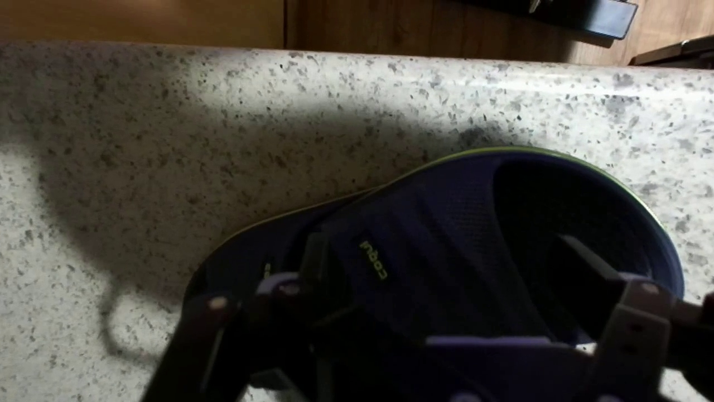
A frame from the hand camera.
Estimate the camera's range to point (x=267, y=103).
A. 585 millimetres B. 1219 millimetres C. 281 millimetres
C.
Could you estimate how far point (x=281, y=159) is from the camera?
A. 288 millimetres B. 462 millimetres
A.
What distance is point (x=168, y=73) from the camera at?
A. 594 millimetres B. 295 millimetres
B.
